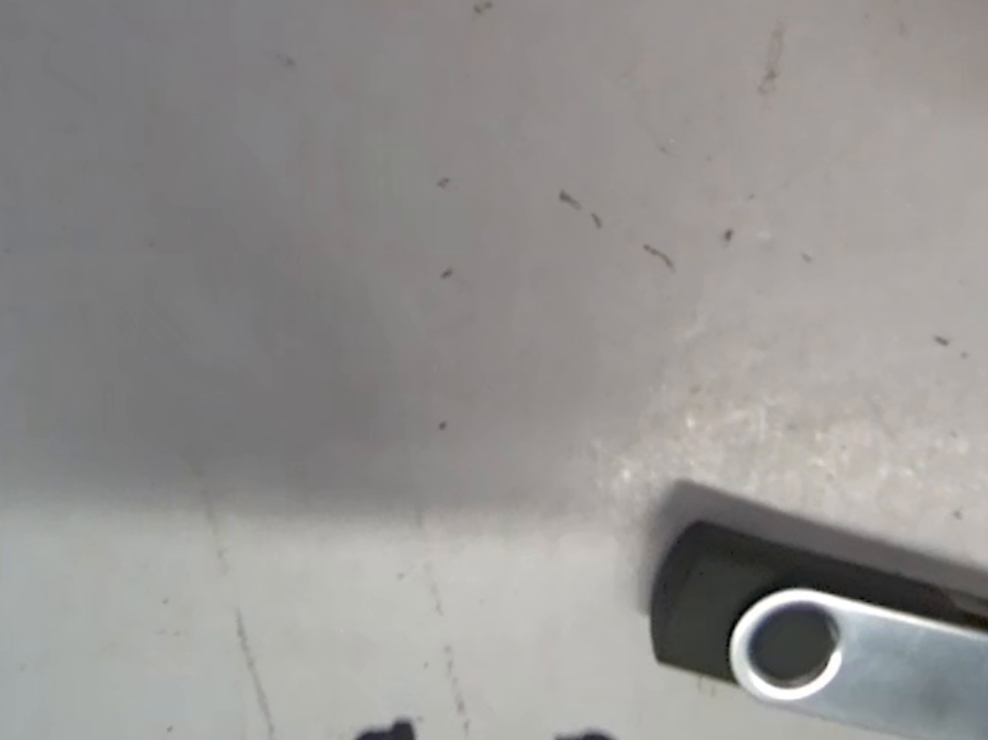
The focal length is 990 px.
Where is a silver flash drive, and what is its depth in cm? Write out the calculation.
Position in the image: (865, 648)
Edge pixels: (834, 720), (875, 570)
Span in the image = √((875 − 834)² + (720 − 570)²) = 156 px
Real span ≈ 1.9 cm
Depth = focal length × real span ÷ span in the image = 990 × 1.9 ÷ 156 = 12.1 cm
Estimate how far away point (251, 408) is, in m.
0.127
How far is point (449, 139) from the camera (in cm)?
12.0
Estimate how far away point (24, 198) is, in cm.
12.0
